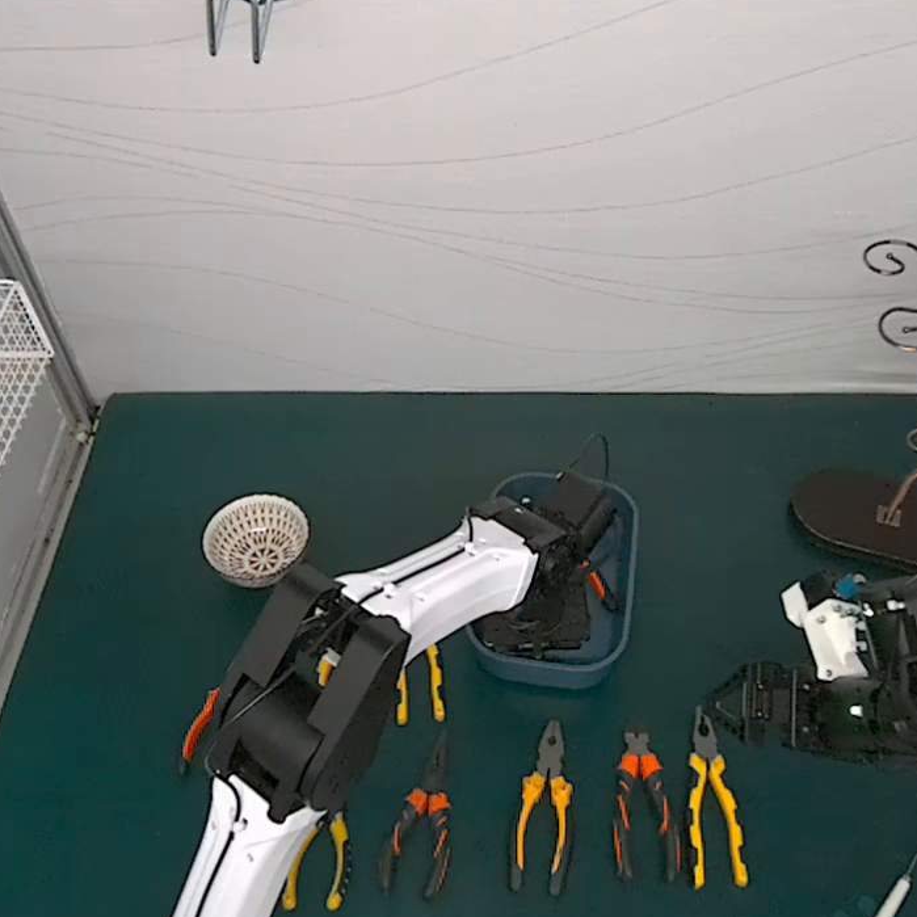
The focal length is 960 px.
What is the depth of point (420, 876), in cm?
85.2
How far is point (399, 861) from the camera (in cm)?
86.1
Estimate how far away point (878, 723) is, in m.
0.69
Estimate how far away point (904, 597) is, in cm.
65.4
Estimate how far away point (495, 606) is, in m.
0.73
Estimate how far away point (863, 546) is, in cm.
108.5
